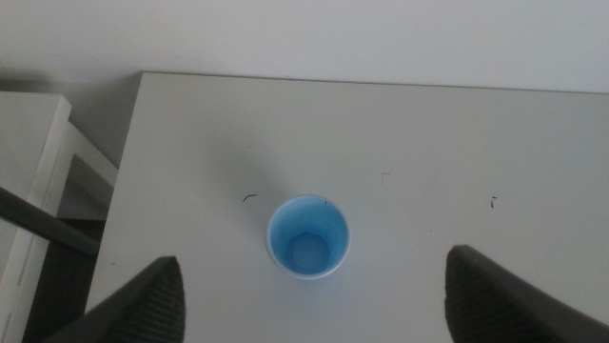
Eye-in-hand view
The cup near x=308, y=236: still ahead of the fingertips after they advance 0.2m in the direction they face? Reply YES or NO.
YES
